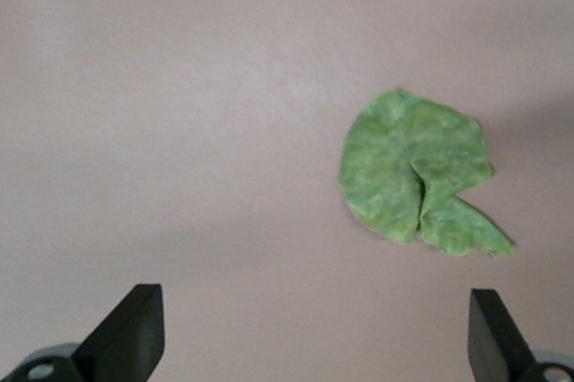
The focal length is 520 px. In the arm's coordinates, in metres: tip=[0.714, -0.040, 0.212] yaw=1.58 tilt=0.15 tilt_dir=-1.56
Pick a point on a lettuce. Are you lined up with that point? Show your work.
Lettuce: pixel (415, 174)
Spot straight below the gripper: (380, 179)
Error right in the picture ≈ 0.025 m
Error up in the picture ≈ 0.004 m
Picture right, in the arm's axes = (cos(yaw), sin(yaw)) = (cos(1.58), sin(1.58)) = (-0.009, 1.000)
Picture up, in the arm's axes = (-sin(yaw), cos(yaw)) = (-1.000, -0.009)
Move = error right × picture right + error up × picture up = 0.025 × (-0.009, 1.000) + 0.004 × (-1.000, -0.009) = (-0.004, 0.025) m
Target = tip + move = (0.714, -0.040) + (-0.004, 0.025) = (0.710, -0.015) m
Distance to move = √((-0.004)² + 0.025²) = 0.025 m
Lined up (within 0.02 m)? 0.025 ≥ 0.02, so no
